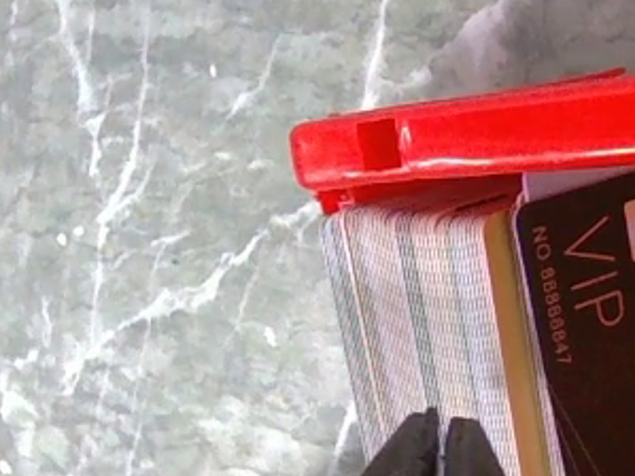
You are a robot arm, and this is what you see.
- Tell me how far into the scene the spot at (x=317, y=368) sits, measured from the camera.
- Maybe 26.4 cm.
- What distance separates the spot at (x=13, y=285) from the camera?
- Roughly 35.5 cm.
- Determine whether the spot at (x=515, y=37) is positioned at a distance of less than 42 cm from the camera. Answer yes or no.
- yes
